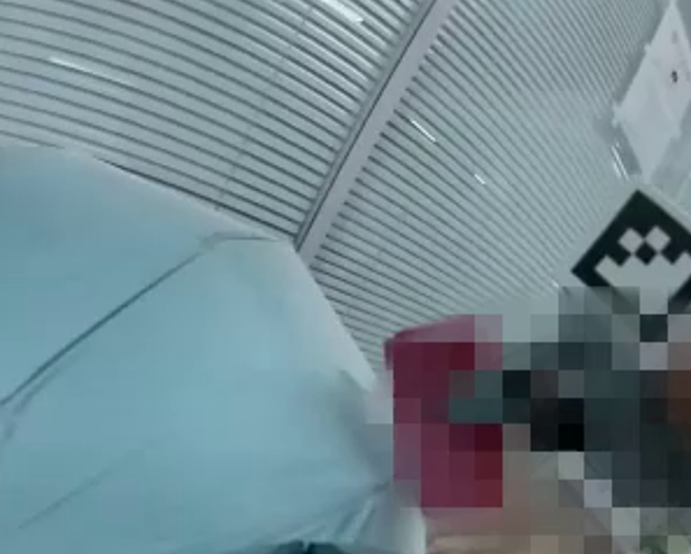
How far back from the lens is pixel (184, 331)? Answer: Roughly 0.219 m
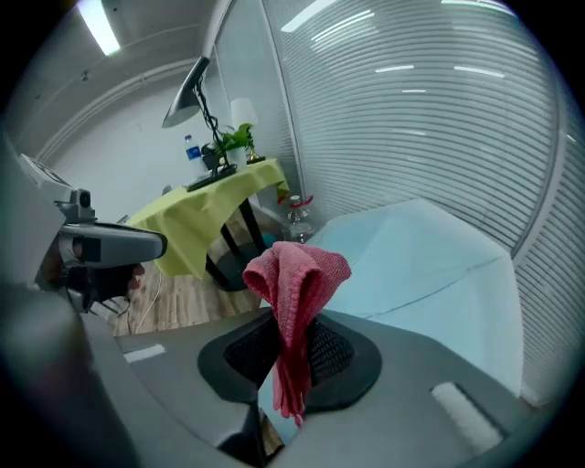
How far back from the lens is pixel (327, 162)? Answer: Roughly 0.675 m
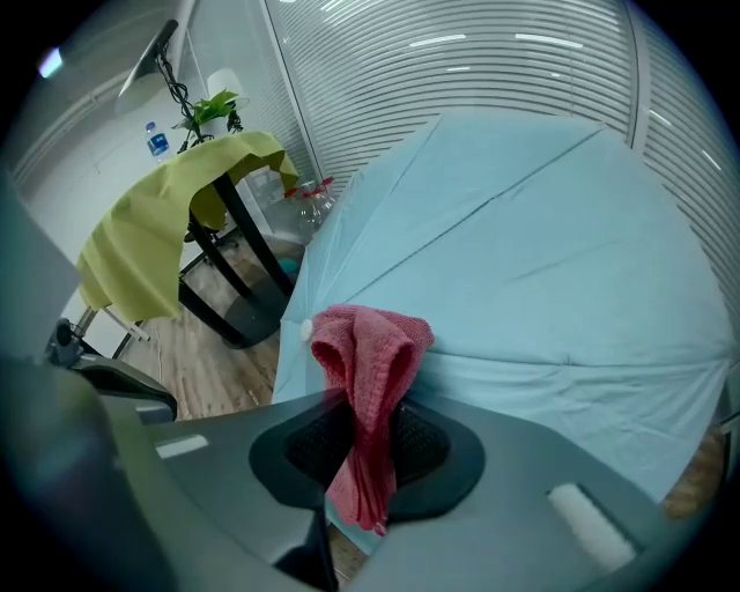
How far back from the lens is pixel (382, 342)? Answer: Roughly 0.081 m
